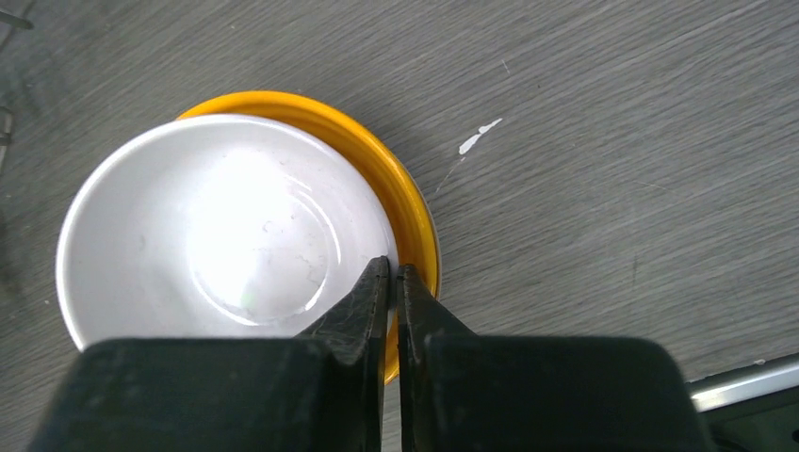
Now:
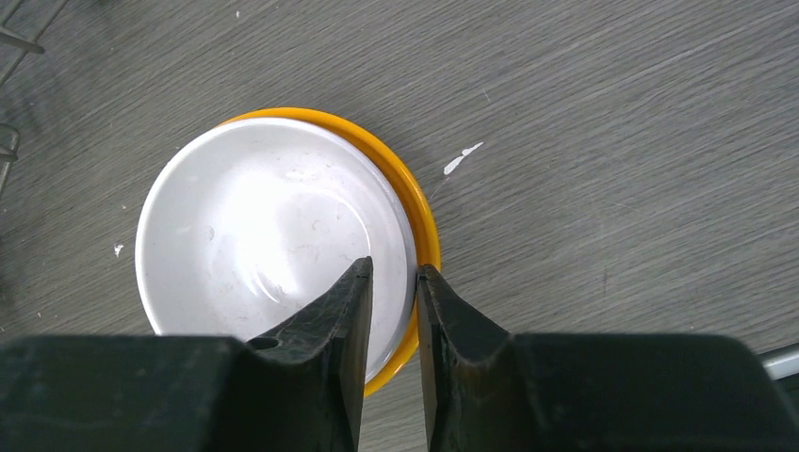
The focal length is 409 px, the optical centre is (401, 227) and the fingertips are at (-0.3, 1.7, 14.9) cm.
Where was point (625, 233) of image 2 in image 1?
[658, 216]
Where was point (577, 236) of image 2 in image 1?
[604, 220]
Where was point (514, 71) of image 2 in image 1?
[537, 39]
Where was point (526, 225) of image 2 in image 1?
[548, 208]
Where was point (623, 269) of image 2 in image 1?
[655, 256]
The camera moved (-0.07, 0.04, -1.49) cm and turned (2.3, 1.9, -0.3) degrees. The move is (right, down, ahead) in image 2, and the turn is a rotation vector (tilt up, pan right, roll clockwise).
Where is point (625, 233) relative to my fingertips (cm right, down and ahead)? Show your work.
In image 1: (658, 216)
Lens distortion: small, but the parallax is too slight for a reliable depth
Depth: about 21.3 cm
Right of the camera = (x - centre x) * depth / focal length = (625 - 401) * 21.3 / 409 = 11.7 cm
Down from the camera = (y - centre y) * depth / focal length = (233 - 227) * 21.3 / 409 = 0.3 cm
From the fingertips = (right, down, depth) - fingertips = (11.7, 0.3, 21.3) - (-0.3, 1.7, 14.9) = (12.0, -1.4, 6.4) cm
Would closing now pinch that exact spot? no
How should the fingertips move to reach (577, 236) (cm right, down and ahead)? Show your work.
In image 1: (604, 220)
Lens distortion: small, but the parallax is too slight for a reliable depth
Depth: about 21.8 cm
Right of the camera = (x - centre x) * depth / focal length = (577 - 401) * 21.8 / 409 = 9.4 cm
Down from the camera = (y - centre y) * depth / focal length = (236 - 227) * 21.8 / 409 = 0.5 cm
From the fingertips = (right, down, depth) - fingertips = (9.4, 0.5, 21.8) - (-0.3, 1.7, 14.9) = (9.7, -1.2, 6.9) cm
Would closing now pinch that exact spot? no
